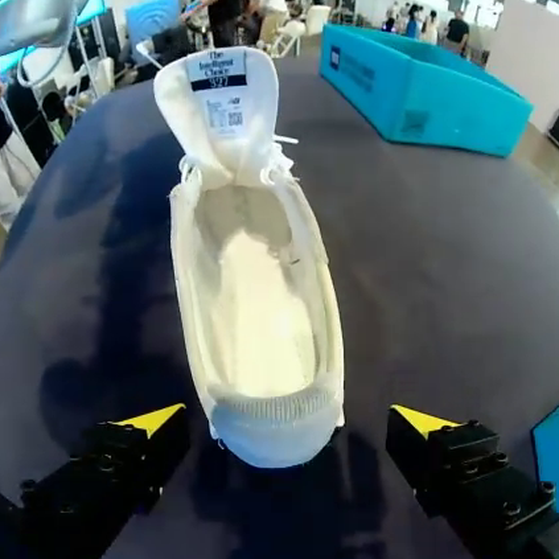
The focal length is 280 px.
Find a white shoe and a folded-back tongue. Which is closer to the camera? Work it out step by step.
White shoe: pixel (251, 315), depth ~ 20.6 cm
Folded-back tongue: pixel (218, 110), depth ~ 13.9 cm
Comparison: 13.9 < 20.6
Answer: folded-back tongue
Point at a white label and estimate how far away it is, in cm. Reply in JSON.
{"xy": [216, 74], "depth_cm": 11.6}
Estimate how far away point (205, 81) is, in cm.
11.9
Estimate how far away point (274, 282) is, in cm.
21.5
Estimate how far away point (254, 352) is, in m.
0.198
